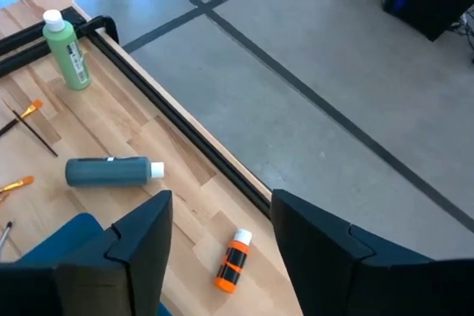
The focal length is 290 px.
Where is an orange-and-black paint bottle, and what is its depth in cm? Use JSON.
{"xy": [233, 262], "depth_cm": 45.0}
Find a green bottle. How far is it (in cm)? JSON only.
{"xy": [59, 33], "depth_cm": 48.4}
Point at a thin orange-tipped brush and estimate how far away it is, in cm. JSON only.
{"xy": [12, 110], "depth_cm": 56.4}
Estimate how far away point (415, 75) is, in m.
1.970
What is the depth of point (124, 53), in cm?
64.7
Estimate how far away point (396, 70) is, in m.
1.975
